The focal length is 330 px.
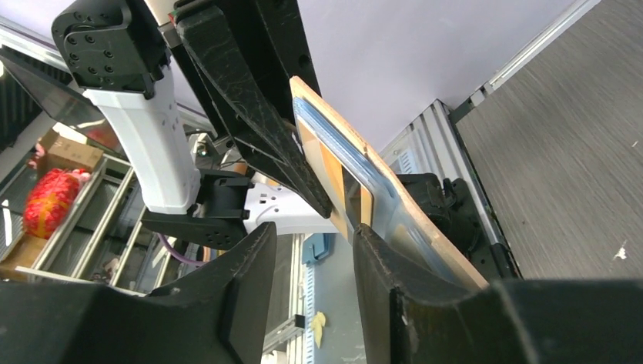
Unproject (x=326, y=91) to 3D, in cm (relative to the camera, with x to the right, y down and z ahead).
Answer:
(0.9, -18.1, 66.8)

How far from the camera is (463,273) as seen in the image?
0.109 meters

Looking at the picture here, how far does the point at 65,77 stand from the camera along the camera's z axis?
1.988ft

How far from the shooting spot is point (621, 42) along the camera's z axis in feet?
1.343

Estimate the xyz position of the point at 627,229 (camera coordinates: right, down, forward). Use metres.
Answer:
(0.307, 0.048, 0.332)

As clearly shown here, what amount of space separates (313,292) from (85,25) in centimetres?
69.7

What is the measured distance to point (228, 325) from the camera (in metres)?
0.068

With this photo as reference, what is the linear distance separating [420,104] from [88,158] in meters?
3.977

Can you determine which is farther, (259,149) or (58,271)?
(58,271)

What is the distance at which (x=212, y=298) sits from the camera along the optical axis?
0.064 metres

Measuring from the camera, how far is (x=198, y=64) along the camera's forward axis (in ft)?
0.530

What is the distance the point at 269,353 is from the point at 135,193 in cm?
363.7

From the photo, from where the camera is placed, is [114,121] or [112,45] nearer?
[112,45]

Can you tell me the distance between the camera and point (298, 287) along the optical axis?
874mm

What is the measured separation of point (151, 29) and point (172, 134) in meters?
0.105

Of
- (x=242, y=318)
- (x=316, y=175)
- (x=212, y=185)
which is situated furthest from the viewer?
(x=212, y=185)

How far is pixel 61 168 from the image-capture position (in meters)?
3.518

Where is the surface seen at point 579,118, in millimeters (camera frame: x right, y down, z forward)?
(324, -79, 416)

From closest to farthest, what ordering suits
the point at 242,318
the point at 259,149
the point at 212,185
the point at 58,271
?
the point at 242,318 < the point at 259,149 < the point at 212,185 < the point at 58,271

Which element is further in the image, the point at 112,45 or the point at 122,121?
the point at 122,121

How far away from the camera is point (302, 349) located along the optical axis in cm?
74.8

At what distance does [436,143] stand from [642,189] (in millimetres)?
325

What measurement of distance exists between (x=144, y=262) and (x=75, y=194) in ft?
3.233
